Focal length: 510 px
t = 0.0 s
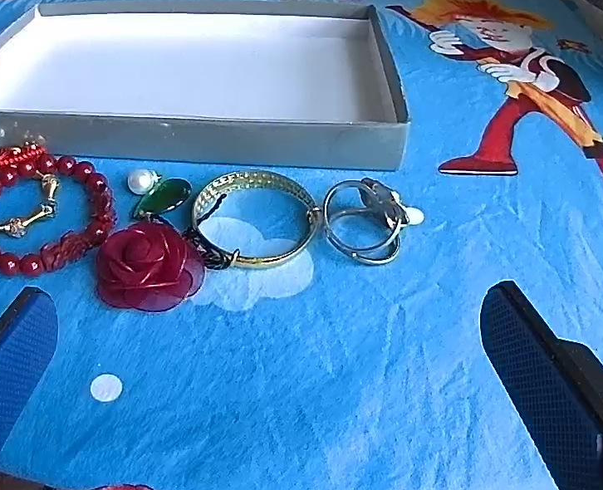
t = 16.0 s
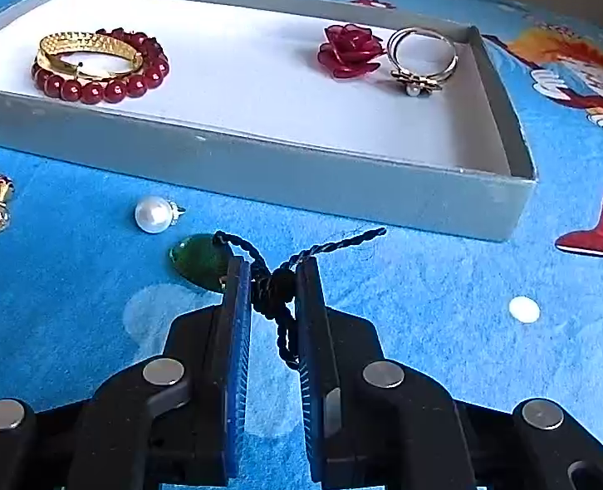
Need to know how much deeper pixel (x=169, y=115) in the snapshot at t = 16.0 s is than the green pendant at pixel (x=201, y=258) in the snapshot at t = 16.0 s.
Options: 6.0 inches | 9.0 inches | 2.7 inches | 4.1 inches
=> 2.7 inches
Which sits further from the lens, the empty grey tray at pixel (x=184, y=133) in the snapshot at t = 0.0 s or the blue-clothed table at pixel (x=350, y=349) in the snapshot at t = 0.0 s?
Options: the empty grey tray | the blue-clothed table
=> the empty grey tray
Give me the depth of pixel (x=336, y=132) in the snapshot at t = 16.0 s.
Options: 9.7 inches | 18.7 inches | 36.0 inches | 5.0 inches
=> 9.7 inches
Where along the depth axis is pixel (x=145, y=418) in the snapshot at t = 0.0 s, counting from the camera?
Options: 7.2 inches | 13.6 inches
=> 7.2 inches
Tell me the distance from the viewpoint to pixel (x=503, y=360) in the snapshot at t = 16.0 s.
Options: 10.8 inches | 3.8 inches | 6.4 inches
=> 6.4 inches
